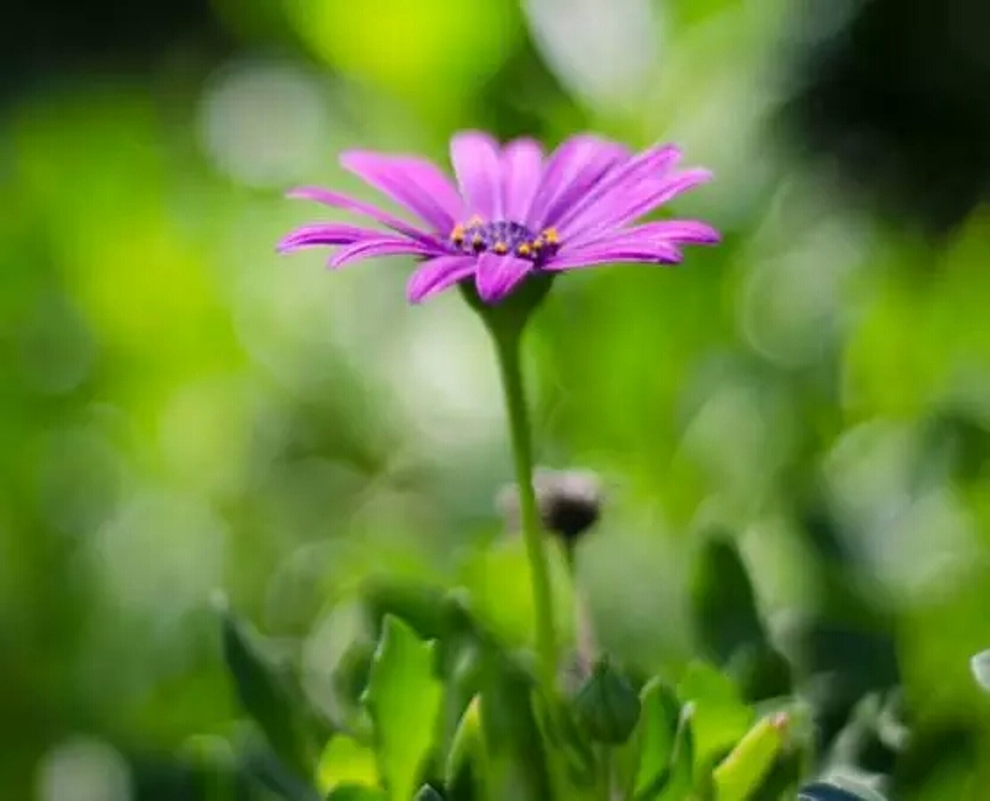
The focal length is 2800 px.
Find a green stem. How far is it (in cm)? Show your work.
Pixel: (527, 497)
Endpoints: (503, 330), (552, 686)
Size in the image = sqrt((552 - 503)^2 + (686 - 330)^2) = 359 px
True size ≈ 4.8 cm
Depth = focal length * true size / size in the image = 2800 * 4.8 / 359 = 37.4 cm
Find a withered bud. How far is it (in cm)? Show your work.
Pixel: (558, 502)
Endpoints: (497, 506), (602, 501)
Size in the image = sqrt((602 - 497)^2 + (506 - 501)^2) = 105 px
True size ≈ 1.5 cm
Depth = focal length * true size / size in the image = 2800 * 1.5 / 105 = 40.0 cm
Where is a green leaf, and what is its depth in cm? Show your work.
Pixel: (264, 691)
Endpoints: (221, 609), (307, 773)
Size in the image = sqrt((307 - 221)^2 + (773 - 609)^2) = 185 px
True size ≈ 2.6 cm
Depth = focal length * true size / size in the image = 2800 * 2.6 / 185 = 39.4 cm
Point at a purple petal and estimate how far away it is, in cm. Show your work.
Pixel: (360, 209)
Endpoints: (294, 189), (435, 239)
Size in the image = sqrt((435 - 294)^2 + (239 - 189)^2) = 150 px
True size ≈ 2.0 cm
Depth = focal length * true size / size in the image = 2800 * 2.0 / 150 = 37.3 cm
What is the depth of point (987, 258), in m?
0.52
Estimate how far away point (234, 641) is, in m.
0.40
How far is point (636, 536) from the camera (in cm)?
49.3
